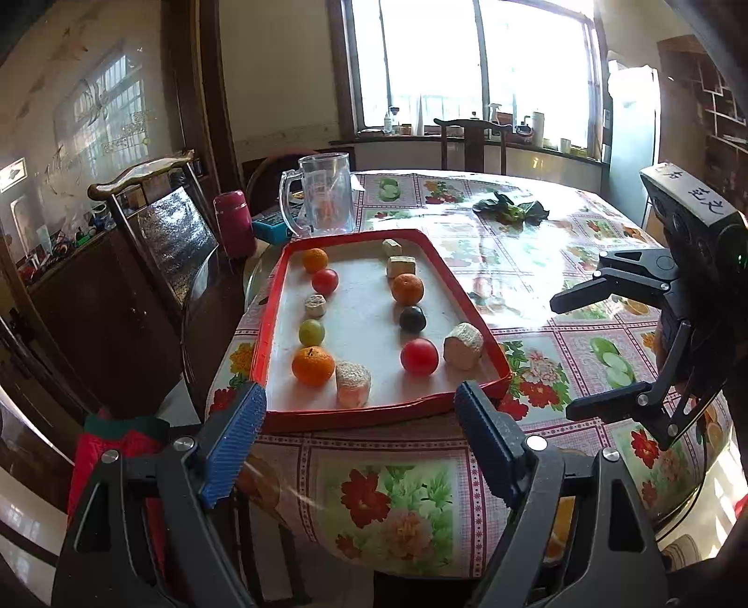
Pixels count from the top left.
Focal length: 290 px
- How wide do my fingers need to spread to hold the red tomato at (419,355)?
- I'd put it at 1.3 in.
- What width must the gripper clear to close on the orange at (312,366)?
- Looks like 1.4 in.
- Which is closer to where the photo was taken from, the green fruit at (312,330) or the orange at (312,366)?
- The orange is closer to the camera.
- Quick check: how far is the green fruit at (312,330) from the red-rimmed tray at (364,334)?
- Somewhere around 2.1 in.
